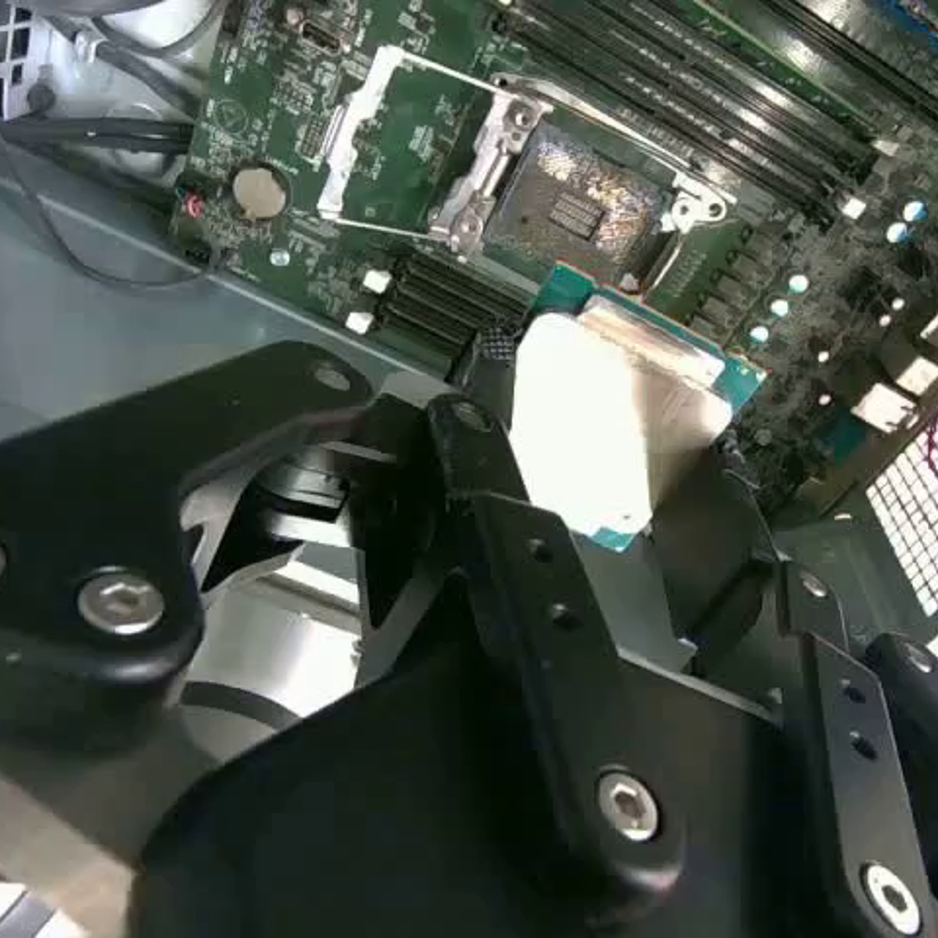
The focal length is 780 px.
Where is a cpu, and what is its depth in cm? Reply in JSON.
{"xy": [622, 411], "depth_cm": 14.9}
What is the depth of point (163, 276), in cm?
30.3
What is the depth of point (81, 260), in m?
0.286
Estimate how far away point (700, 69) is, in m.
0.274
